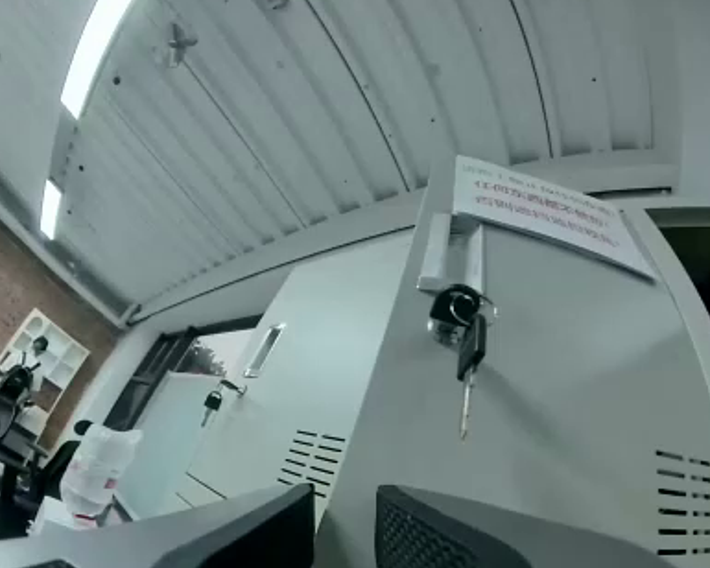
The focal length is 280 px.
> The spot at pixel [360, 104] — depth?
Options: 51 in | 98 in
51 in
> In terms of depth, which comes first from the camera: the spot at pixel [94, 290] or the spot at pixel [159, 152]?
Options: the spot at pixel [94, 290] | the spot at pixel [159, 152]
the spot at pixel [159, 152]
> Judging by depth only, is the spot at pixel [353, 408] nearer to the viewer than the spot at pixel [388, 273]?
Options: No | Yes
Yes
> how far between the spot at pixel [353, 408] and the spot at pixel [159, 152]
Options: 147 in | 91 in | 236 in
91 in
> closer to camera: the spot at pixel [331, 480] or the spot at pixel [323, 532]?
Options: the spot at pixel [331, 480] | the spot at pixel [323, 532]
the spot at pixel [323, 532]
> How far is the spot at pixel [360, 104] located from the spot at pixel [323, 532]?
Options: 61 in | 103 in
61 in
